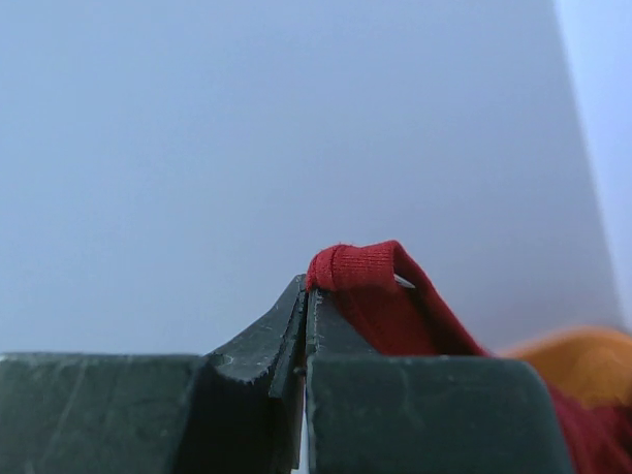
From the lens, the point at (7, 301) is about 22.1 inches away.
The depth at the point at (610, 138) is 17.0 inches.
The camera sees the point at (243, 355) at a depth of 3.1 inches.
The point at (48, 356) sits 1.4 inches from the camera.
The camera is separated from the point at (617, 312) by 23.0 inches.
Measured from the camera, the point at (306, 161) is 19.0 inches away.
Taking depth into account, the point at (48, 356) and the point at (7, 301) are 26.2 inches apart.
